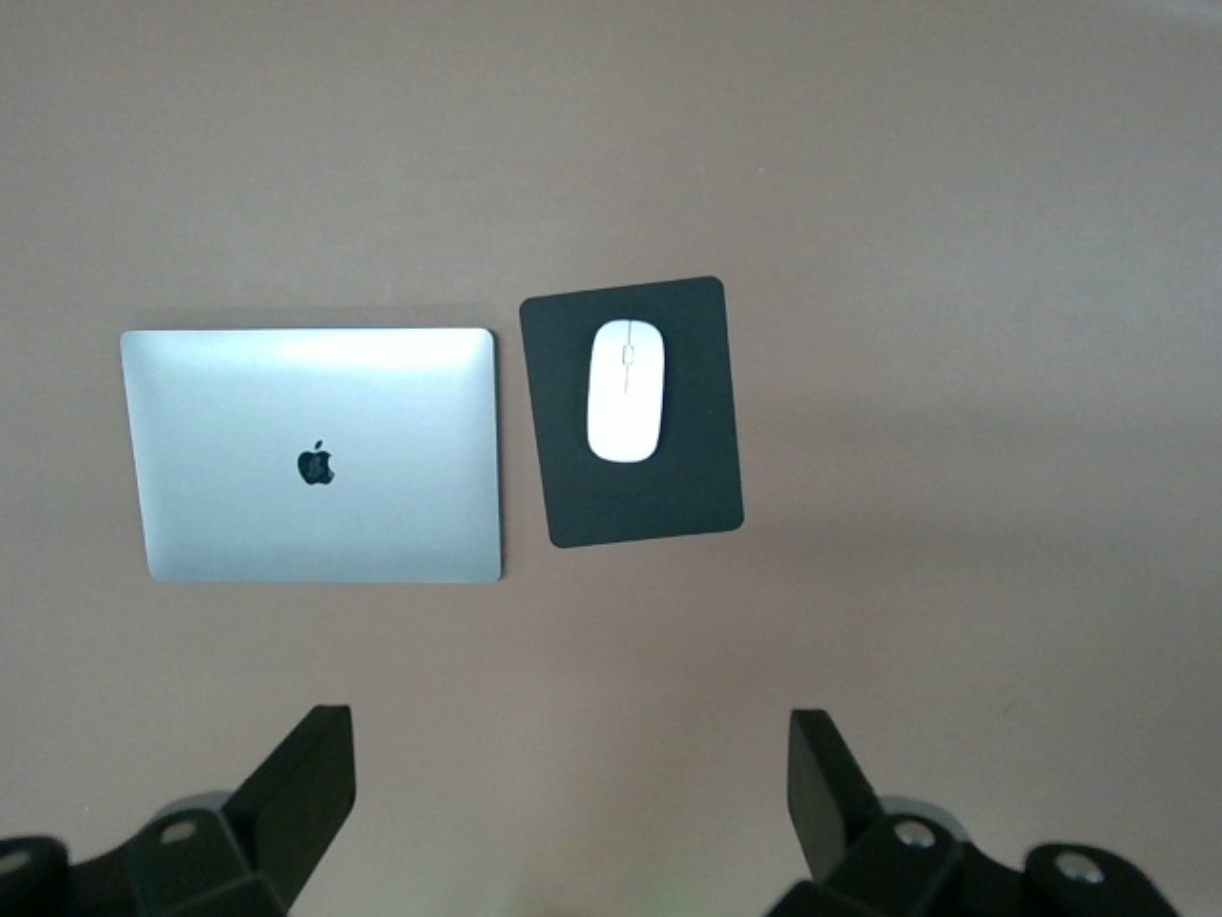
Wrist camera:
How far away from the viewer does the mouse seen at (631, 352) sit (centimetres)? Approximately 58.0 centimetres
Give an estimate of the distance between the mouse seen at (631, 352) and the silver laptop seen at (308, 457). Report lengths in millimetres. Approximately 277 millimetres
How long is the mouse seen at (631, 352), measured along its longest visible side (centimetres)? Approximately 11.2 centimetres
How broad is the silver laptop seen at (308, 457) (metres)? Approximately 0.207 metres
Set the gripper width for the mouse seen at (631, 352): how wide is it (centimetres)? Approximately 5.7 centimetres
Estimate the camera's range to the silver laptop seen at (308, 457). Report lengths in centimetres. Approximately 60.3 centimetres
